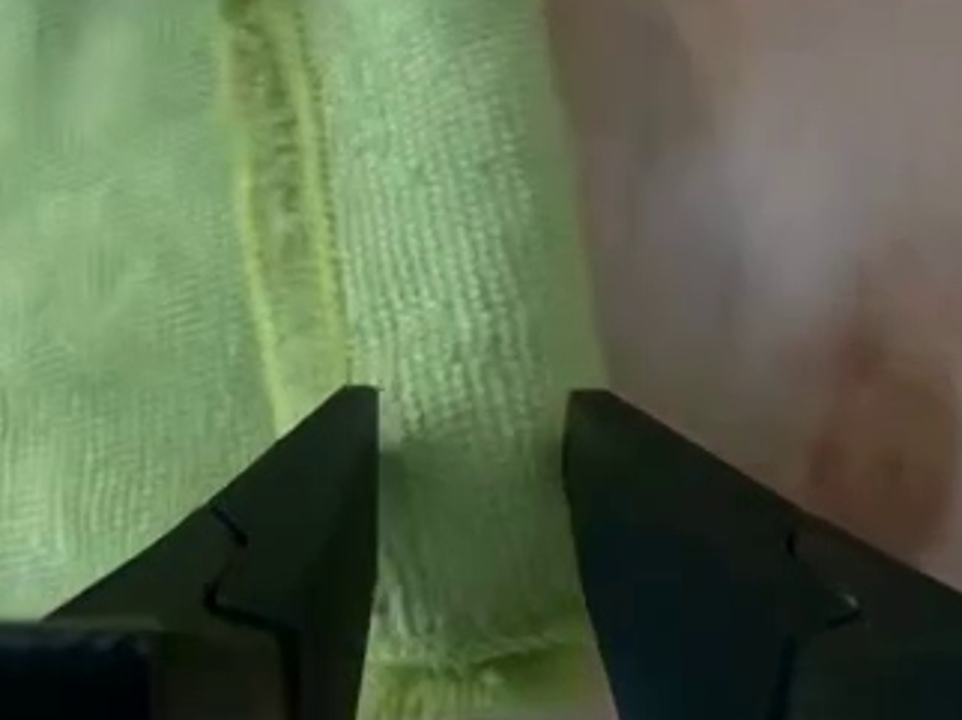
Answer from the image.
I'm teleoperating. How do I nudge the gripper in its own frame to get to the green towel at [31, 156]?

68 mm left, 20 mm up, 51 mm forward

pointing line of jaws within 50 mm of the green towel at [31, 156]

no

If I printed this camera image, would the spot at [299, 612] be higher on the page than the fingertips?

no

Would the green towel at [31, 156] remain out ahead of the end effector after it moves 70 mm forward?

no

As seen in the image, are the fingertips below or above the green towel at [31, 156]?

below

